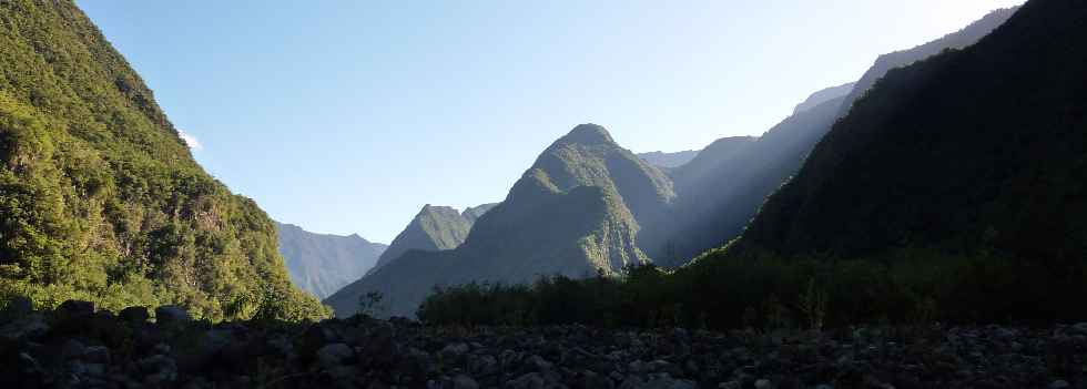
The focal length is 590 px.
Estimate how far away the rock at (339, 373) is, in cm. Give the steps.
Edges: (325, 371), (357, 373)
True size ≈ 26.1 cm
Size in pixels = √((357 - 325)² + (373 - 371)²) = 32 px
Distance = focal length × true size / size in pixels = 590 × 26.1 / 32 = 481.2 cm
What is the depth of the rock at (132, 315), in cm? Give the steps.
Edges: (118, 314), (150, 314)
True size ≈ 37.3 cm
Size in pixels = 150 - 118 = 32 px
Distance = focal length × true size / size in pixels = 590 × 37.3 / 32 = 687.7 cm
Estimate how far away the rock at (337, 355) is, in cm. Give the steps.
Edges: (317, 357), (353, 351)
True size ≈ 32.6 cm
Size in pixels = √((353 - 317)² + (357 - 351)²) = 36 px
Distance = focal length × true size / size in pixels = 590 × 32.6 / 36 = 534.3 cm
